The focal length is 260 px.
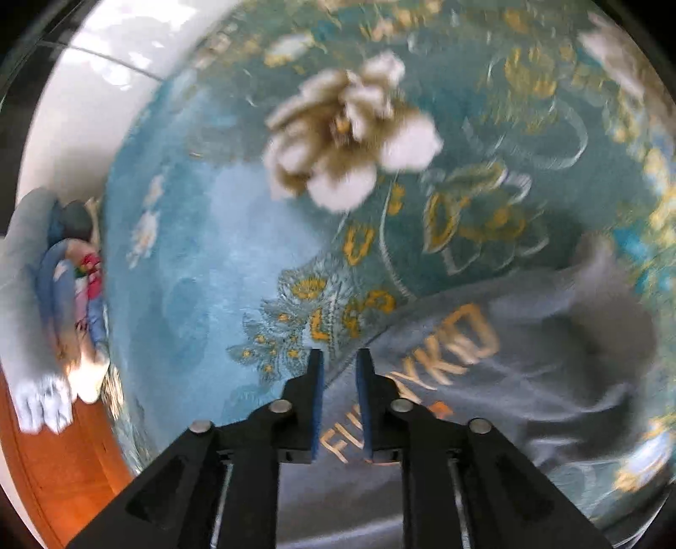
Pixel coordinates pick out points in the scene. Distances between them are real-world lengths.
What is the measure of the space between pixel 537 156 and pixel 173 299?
0.376 meters

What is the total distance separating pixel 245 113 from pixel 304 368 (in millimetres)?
267

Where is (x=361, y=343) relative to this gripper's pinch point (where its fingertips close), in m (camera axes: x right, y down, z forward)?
(0.014, -0.003, 0.032)

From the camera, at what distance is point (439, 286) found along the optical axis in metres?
0.139

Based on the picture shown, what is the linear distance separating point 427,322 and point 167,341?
0.317m

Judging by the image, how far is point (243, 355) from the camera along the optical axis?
212mm

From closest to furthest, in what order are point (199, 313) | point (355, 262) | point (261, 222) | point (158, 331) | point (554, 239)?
point (554, 239), point (355, 262), point (261, 222), point (199, 313), point (158, 331)

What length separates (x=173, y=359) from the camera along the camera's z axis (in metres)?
0.281

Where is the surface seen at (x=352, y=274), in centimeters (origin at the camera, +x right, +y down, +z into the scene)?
(1.0, -1.0, 16.4)

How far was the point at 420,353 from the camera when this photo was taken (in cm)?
14.2

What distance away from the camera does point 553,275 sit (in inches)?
4.17

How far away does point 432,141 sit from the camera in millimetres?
138

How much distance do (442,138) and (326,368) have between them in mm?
171

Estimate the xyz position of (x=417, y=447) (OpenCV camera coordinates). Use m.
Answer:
(0.021, 0.042, 0.058)

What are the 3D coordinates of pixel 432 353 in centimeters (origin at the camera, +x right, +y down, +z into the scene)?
(5.4, 3.6, 13.9)

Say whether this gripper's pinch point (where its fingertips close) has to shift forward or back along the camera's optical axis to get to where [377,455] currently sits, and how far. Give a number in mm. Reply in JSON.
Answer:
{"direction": "back", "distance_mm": 64}

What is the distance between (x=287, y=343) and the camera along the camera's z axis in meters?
0.188

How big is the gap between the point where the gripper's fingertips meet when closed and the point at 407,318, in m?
0.048

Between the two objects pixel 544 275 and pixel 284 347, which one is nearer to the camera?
pixel 544 275

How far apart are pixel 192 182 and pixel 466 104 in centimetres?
30.1

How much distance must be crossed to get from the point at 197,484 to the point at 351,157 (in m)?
0.191

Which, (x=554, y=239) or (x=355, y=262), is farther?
(x=355, y=262)

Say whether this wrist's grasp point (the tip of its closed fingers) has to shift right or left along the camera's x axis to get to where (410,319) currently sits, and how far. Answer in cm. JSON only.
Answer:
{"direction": "right", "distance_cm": 4.1}

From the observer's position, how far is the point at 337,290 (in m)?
0.169

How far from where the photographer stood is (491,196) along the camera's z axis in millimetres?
123

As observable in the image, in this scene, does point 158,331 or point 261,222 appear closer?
point 261,222

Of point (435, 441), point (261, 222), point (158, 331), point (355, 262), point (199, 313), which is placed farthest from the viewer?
point (158, 331)
